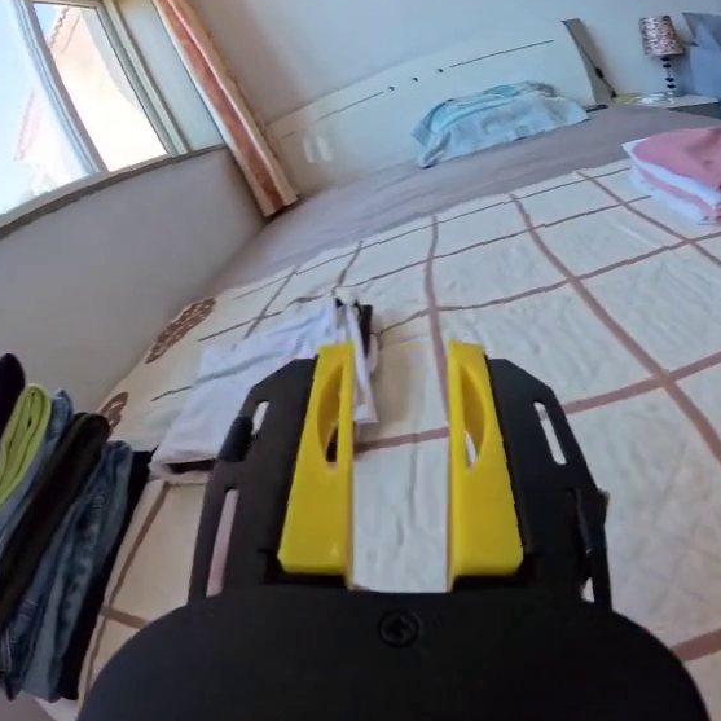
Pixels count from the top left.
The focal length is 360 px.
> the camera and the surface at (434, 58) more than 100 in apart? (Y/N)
N
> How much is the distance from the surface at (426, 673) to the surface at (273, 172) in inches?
79.5
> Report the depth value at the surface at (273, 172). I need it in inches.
67.7
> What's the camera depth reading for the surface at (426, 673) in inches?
1.6
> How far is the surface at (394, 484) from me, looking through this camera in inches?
11.4
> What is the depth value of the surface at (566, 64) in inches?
53.6
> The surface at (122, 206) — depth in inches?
40.5
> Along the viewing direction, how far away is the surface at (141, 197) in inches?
43.9
